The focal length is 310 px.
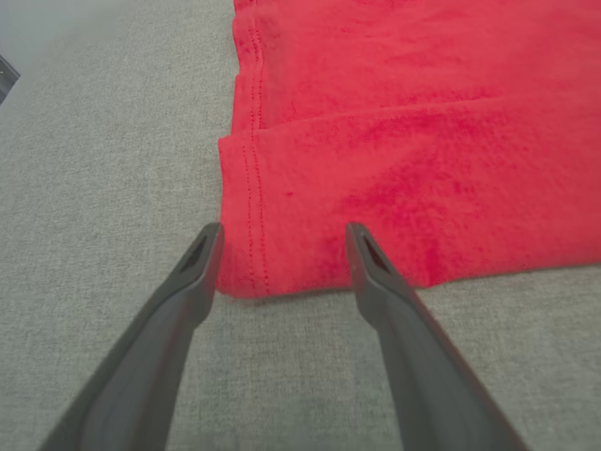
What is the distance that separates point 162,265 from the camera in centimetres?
13.9

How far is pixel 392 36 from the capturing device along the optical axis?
187 millimetres

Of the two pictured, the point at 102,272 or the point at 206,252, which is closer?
the point at 206,252

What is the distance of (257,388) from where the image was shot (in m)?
0.117

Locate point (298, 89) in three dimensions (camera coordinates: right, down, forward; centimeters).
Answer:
(-0.1, -7.7, 17.1)

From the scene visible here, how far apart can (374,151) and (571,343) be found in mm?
105

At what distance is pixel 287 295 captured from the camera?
130 mm

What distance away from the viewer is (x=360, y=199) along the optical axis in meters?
0.139

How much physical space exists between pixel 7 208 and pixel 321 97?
0.204m

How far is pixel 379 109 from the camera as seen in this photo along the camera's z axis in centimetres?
15.6

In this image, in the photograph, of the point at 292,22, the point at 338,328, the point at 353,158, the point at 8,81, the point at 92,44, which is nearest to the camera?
the point at 338,328

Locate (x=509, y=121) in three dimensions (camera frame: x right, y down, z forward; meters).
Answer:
(0.099, -0.049, 0.148)

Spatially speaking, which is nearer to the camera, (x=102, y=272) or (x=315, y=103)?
(x=102, y=272)

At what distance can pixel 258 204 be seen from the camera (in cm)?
14.1

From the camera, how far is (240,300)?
0.130m

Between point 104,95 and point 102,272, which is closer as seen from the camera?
point 102,272

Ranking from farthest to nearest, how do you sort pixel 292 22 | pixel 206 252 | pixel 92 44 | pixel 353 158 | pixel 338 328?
pixel 92 44
pixel 292 22
pixel 353 158
pixel 338 328
pixel 206 252

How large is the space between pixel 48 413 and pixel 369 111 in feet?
0.662

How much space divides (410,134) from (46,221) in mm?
203

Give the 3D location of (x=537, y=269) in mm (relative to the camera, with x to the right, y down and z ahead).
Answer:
(92, 17, 125)

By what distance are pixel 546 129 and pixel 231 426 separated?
0.186 m

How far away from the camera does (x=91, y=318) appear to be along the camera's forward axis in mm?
133

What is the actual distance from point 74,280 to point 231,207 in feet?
0.285
